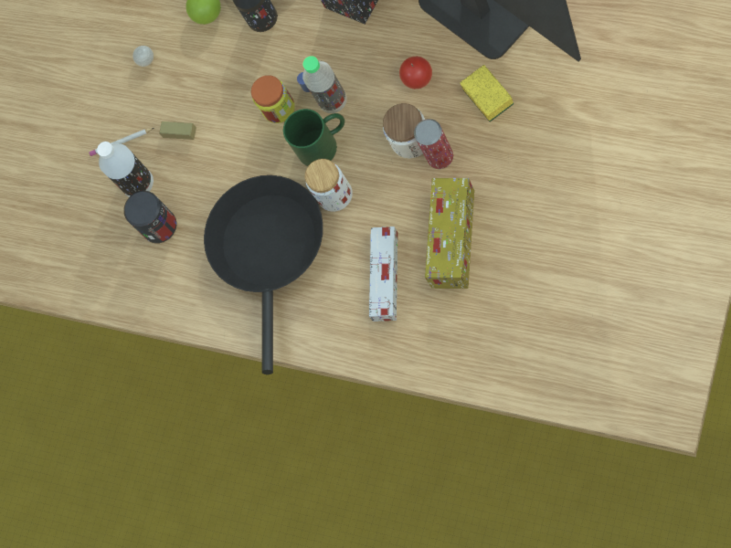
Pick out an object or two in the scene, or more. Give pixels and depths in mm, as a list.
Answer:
- bottle (323,85): 3390 mm
- ball (143,56): 3597 mm

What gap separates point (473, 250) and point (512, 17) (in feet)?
1.582

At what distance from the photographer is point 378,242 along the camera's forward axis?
3.363 meters

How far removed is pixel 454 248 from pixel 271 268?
0.377 metres

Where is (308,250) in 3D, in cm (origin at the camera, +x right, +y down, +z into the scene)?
(-11.1, -4.5, 342.4)

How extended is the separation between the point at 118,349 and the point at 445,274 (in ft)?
4.252

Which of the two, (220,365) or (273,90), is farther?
(220,365)

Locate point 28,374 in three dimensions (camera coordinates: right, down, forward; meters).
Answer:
(-0.829, 0.246, 4.349)

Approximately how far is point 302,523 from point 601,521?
2.253 feet

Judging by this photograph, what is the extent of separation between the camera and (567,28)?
3.212 m

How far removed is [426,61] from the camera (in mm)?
3444

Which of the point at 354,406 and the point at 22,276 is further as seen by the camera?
the point at 354,406

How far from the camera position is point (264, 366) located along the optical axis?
3295 millimetres

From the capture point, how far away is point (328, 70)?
3.388m

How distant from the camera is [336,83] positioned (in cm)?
343.0

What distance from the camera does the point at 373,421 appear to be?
411.5 centimetres

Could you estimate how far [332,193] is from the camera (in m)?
3.351

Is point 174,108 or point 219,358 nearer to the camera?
point 174,108
